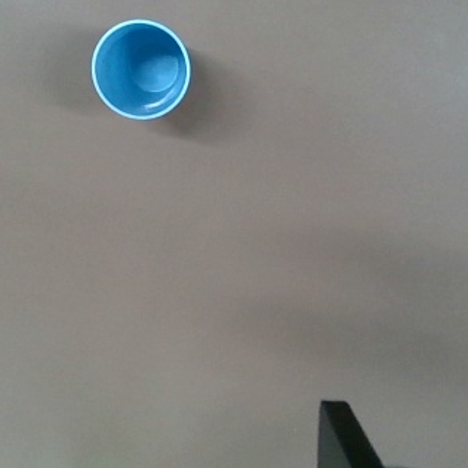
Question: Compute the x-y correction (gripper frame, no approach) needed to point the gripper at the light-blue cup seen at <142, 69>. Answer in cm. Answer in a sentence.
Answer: Move 3.8 cm to the left and 14.8 cm up.

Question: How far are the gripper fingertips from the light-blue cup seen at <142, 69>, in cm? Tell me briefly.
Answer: Close to 43.5 cm.

